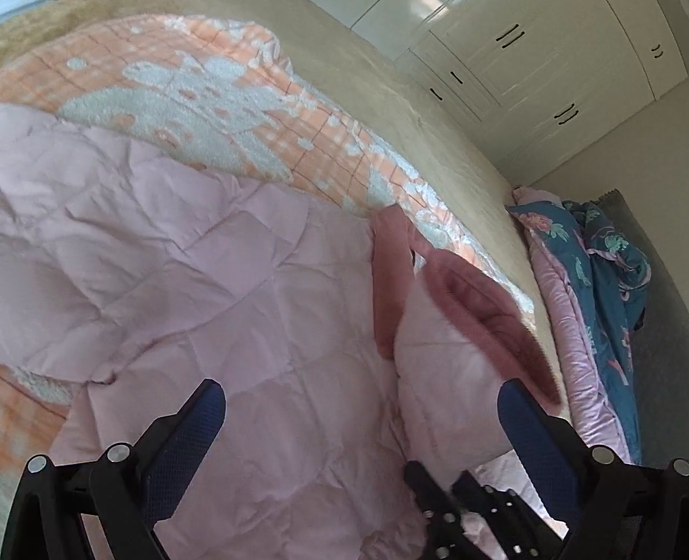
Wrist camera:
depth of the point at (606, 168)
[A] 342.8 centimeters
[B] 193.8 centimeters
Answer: [B]
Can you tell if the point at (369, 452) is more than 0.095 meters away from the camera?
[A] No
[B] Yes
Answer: [B]
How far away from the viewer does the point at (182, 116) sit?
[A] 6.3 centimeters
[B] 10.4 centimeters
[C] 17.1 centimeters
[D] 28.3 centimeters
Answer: [D]
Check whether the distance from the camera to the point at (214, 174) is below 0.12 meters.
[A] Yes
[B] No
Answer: [B]
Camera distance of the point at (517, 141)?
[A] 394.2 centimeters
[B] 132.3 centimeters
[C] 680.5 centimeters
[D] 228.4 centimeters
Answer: [D]
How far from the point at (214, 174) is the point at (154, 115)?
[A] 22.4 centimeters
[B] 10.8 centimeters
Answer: [B]
